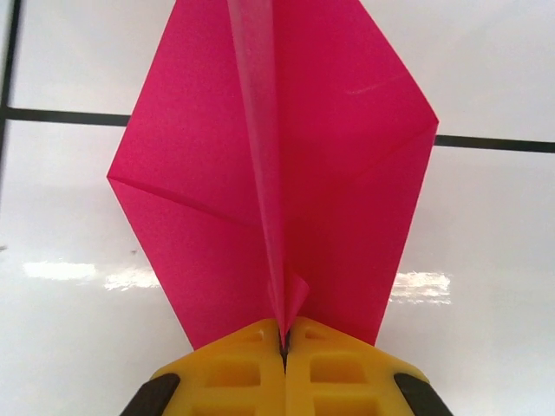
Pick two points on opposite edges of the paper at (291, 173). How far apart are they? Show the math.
Physical size ≈ 10.3 cm
Edge pixels: (108, 173), (423, 173)
Size in the image = 423 − 108 = 315 px
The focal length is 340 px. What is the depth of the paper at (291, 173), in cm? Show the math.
Distance = focal length × physical size / size in the image = 340 × 10.3 / 315 = 11.1 cm
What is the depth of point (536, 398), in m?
0.112
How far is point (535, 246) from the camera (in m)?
0.117
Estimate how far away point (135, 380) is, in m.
0.104
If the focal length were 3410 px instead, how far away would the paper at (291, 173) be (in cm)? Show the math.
Distance = focal length × physical size / size in the image = 3410 × 10.3 / 315 = 111.5 cm
